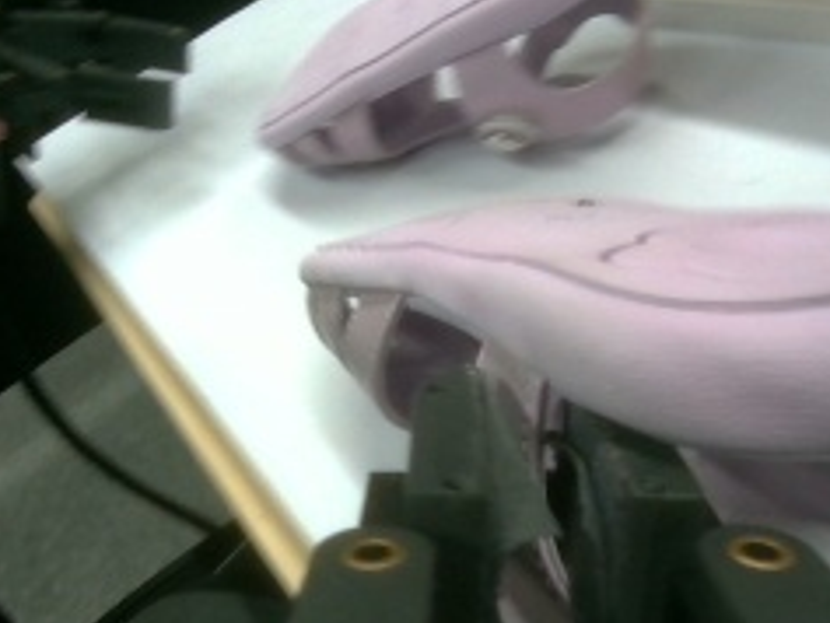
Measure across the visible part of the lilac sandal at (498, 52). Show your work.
Physical span ≈ 13.0 cm
Edge pixels: (297, 70), (645, 39)
Apparent span = √((645 - 297)² + (70 - 39)²) = 349 px
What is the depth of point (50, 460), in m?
1.456
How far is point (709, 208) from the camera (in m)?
0.218
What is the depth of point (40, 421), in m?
1.560
